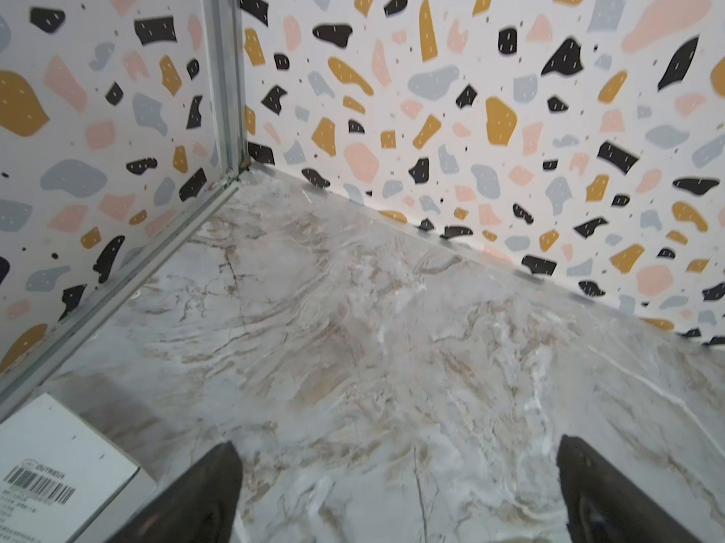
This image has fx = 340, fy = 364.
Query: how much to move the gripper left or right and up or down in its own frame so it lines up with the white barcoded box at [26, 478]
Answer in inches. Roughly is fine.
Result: left by 9; down by 5
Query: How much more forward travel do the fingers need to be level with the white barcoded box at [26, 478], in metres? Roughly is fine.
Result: 0.07
